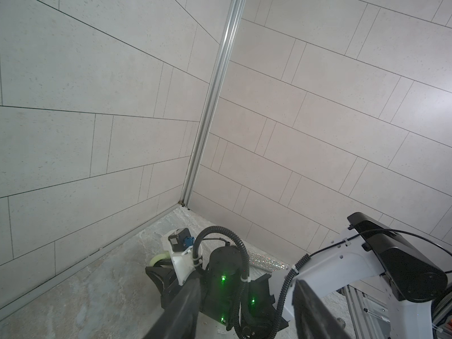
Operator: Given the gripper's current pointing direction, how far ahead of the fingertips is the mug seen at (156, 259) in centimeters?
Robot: 23.3 centimeters
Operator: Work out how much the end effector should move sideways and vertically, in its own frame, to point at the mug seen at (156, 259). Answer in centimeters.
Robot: left 19.8 centimeters / down 24.8 centimeters
